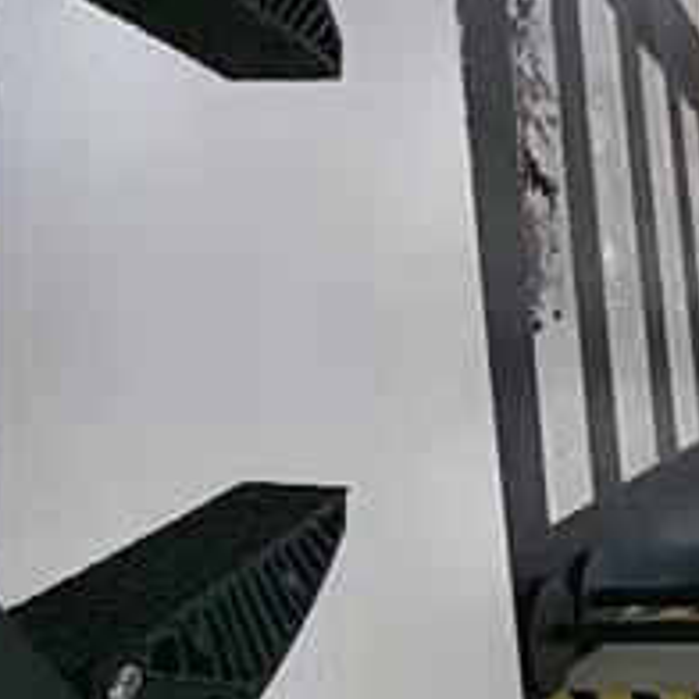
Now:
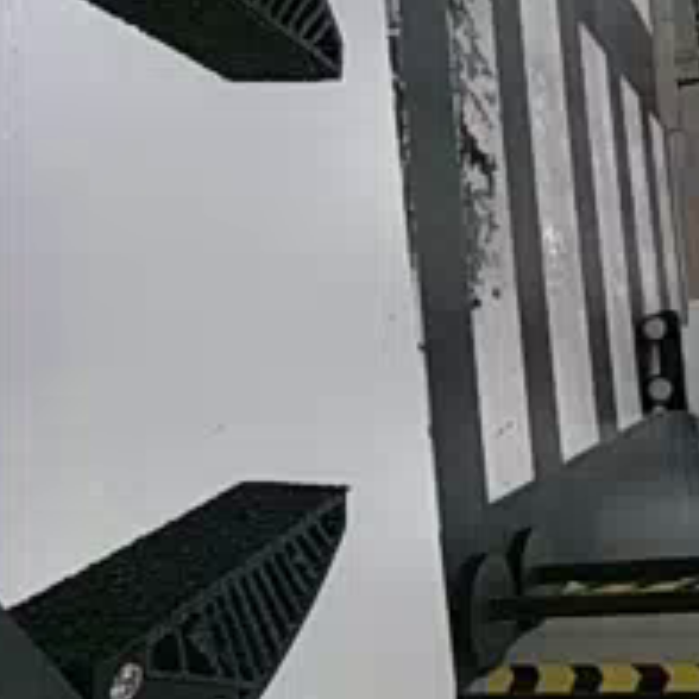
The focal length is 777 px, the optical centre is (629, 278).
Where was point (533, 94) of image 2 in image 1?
[593, 116]
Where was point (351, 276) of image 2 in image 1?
[429, 335]
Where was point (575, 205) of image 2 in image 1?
[635, 224]
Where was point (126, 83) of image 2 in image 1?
[223, 166]
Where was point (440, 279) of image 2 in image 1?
[503, 303]
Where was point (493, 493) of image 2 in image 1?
[555, 515]
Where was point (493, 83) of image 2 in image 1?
[555, 107]
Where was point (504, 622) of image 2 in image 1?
[563, 646]
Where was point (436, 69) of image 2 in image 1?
[502, 96]
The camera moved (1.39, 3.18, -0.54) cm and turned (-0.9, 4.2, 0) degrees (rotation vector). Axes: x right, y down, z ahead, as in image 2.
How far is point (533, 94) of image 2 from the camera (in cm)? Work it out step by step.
Match in image 1: (593, 116)
Lens distortion: small
Corrected for the turn = (593, 116) rotated by (0.9, -4.2, 0) degrees = (535, 102)
Shift in y = 102 - 94 = 8 px, too small to triangulate
Depth by eye ≈ 335.8 cm
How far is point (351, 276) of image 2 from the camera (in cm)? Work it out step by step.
Match in image 1: (429, 335)
Lens distortion: small
Corrected for the turn = (429, 335) rotated by (0.9, -4.2, 0) degrees = (367, 324)
Shift in y = 324 - 276 = 48 px
Pixels from centre = 324 - 278 = 46 px
Depth = (focal length × move down - pixels from centre × move ahead) / shift = (777 × 3.18 - 46 × (-0.54)) / 48 = (2470.86 - (-24.84)) / 48 = 2495.7 / 48 = 52.0 cm
